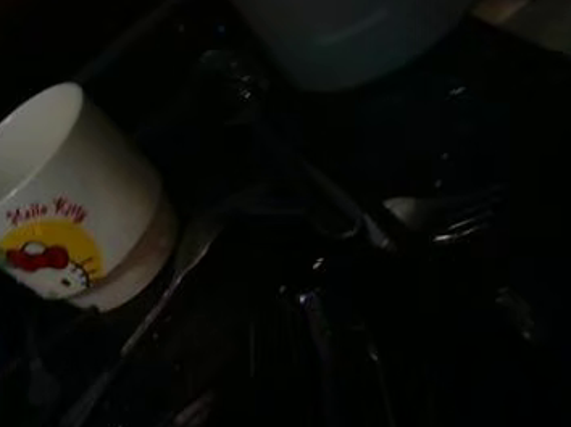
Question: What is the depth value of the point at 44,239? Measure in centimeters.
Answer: Around 27.4 centimeters.

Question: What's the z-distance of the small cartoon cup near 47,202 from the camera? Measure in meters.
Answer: Somewhere near 0.267 meters.

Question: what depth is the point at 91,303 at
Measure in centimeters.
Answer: The camera is 30.8 centimeters from the point at 91,303.

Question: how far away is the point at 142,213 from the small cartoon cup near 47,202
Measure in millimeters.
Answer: I get 47 millimeters.

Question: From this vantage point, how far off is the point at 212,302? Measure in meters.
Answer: It's roughly 0.279 meters from the lens.

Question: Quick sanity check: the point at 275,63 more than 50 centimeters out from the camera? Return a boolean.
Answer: False

